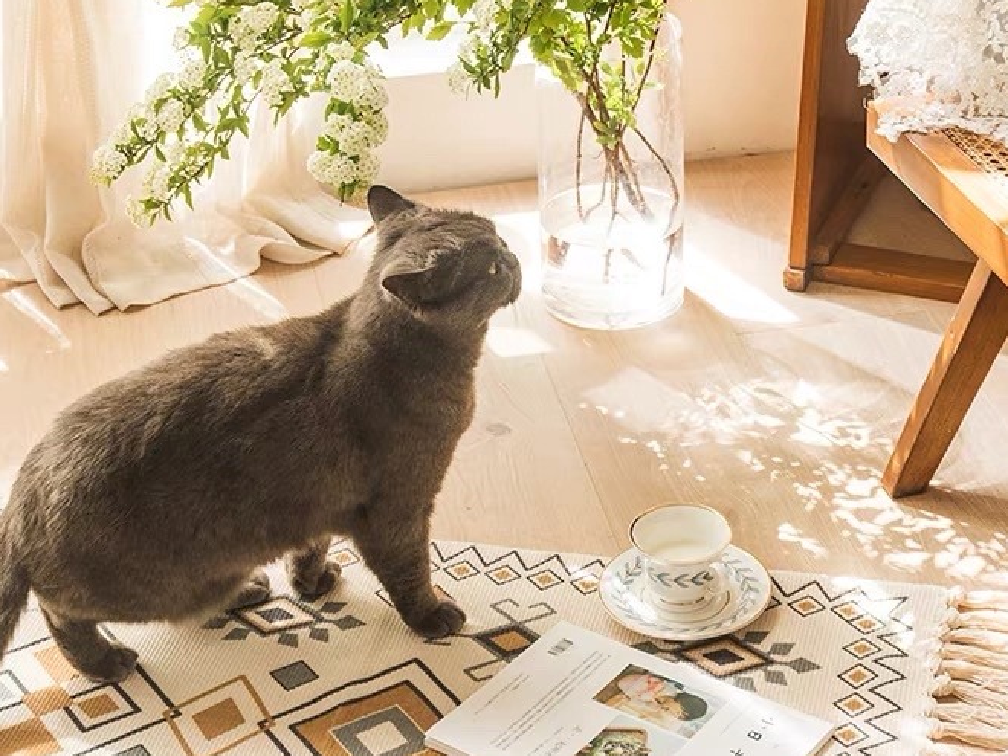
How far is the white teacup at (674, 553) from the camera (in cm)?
179.2
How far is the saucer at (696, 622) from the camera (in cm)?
181.1
